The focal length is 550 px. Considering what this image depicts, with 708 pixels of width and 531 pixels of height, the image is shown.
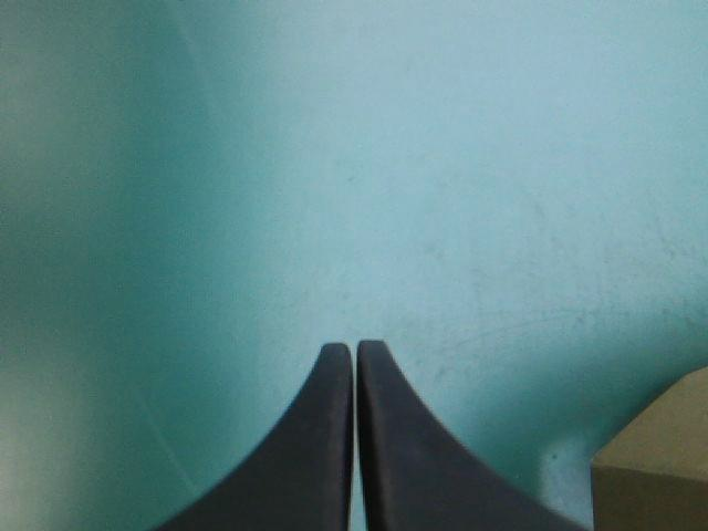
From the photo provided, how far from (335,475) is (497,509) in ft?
0.066

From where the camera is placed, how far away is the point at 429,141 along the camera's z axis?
0.395 m

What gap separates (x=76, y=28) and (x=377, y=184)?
0.719 ft

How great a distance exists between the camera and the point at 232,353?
0.324 meters

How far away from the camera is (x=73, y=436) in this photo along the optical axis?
0.293 meters

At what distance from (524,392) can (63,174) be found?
1.045ft

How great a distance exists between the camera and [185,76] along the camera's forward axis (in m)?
0.364

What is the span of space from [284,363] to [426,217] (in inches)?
5.41

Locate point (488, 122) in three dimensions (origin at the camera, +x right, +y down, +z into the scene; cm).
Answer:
(10.4, -8.7, 41.0)

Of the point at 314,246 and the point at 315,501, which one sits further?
the point at 314,246

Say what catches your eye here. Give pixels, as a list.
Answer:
- box [654,469]

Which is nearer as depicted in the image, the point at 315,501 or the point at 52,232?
the point at 315,501

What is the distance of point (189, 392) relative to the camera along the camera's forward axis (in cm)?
31.3

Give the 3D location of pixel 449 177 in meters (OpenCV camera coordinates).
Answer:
(0.072, -0.043, 0.391)

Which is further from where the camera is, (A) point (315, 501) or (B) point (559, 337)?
(B) point (559, 337)

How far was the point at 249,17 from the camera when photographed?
386mm

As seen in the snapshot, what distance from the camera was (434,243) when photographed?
37.4 cm

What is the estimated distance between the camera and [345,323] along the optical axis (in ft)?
1.131
